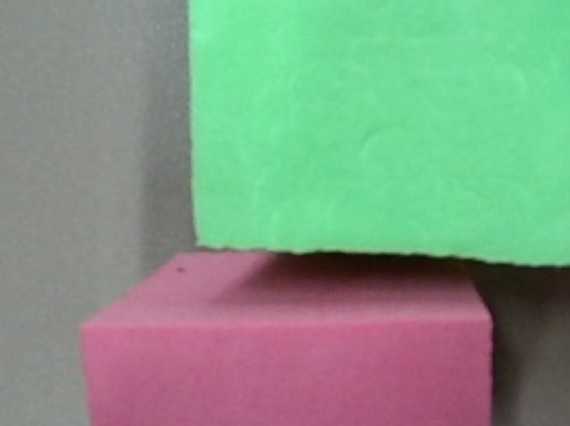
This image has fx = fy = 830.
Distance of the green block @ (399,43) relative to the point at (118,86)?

8.8 cm

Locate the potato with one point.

not in this picture

